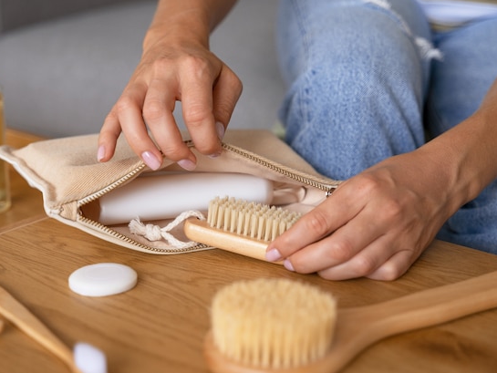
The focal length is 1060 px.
**Question:** The wooden brush at (240,226) — depth? Reply in plain English.
**Answer:** I'd estimate 75 cm.

**Question:** Next, the distance between the beige canvas pouch at (97,179) and the wooden brush at (240,226). Reply in plain English.
**Answer:** That's roughly 11 cm.

**Question:** So how far away from us is the beige canvas pouch in this picture? Reply in plain English.
**Answer:** It's about 77 cm away.

